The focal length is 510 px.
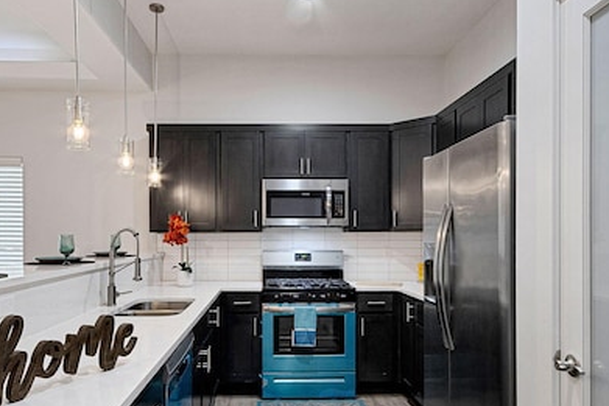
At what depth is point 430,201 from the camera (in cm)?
293

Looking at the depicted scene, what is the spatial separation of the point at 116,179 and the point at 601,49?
419 cm

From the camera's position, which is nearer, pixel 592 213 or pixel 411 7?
pixel 592 213

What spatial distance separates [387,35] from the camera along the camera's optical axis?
4417mm

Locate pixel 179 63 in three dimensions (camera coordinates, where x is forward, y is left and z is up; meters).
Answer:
(4.88, 1.21, 1.34)

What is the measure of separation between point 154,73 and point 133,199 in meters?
1.19

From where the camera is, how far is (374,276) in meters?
4.96

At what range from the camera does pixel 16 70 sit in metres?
4.18

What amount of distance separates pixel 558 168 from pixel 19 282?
2.02 metres

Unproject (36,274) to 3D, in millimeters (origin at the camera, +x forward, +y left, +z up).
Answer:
(2180, 1191, -319)

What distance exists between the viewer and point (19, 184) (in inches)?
183

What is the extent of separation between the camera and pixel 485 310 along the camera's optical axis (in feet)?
7.25

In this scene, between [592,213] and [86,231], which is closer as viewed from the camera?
[592,213]

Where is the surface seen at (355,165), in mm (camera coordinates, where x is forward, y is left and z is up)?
(4686, -465, 337)

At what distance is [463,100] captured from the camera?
3.67 metres

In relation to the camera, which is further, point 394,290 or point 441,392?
point 394,290

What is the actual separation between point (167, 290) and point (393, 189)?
2188 mm

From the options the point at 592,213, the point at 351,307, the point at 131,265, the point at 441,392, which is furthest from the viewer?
the point at 351,307

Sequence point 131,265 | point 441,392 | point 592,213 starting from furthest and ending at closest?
point 131,265 > point 441,392 > point 592,213

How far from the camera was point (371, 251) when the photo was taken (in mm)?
4972

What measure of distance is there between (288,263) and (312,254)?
242 mm

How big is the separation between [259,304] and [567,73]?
319 centimetres

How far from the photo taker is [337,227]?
477 centimetres
